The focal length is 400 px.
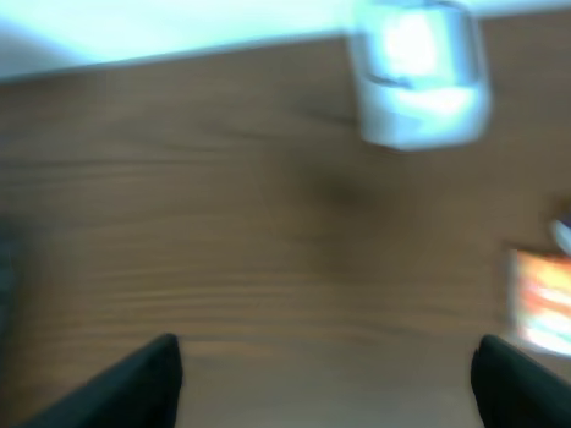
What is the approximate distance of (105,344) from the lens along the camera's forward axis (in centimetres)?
35.9

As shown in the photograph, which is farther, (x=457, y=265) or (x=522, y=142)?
(x=522, y=142)

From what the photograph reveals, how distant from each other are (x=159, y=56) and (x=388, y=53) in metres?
0.263

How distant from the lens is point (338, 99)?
1.372ft

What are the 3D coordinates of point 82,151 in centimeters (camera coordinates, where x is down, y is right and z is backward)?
(-6.6, -21.1, -43.7)

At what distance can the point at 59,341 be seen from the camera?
1.200ft

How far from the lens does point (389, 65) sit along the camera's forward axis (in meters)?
0.348

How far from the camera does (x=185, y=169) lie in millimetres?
412

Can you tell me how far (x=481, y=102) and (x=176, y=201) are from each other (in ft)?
1.068

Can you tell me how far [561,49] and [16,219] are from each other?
0.596 m

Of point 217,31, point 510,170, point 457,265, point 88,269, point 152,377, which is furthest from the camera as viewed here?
point 217,31

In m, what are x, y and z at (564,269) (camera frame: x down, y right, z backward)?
(0.044, 0.221, -0.292)

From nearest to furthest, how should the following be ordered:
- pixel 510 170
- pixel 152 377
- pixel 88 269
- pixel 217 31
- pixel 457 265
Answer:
1. pixel 152 377
2. pixel 457 265
3. pixel 510 170
4. pixel 88 269
5. pixel 217 31

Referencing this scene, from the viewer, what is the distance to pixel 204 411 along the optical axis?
327mm

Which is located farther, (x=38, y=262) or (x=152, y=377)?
(x=38, y=262)

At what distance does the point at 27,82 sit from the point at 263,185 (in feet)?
1.017

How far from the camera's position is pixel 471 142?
38.0 cm

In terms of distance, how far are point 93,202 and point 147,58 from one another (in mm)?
177

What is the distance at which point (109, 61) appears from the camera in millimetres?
468

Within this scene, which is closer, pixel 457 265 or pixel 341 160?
pixel 457 265

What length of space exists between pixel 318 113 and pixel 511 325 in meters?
0.272

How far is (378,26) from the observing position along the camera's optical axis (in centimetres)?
34.9

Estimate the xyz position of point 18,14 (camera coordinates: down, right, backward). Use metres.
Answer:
(-0.193, -0.256, -0.409)
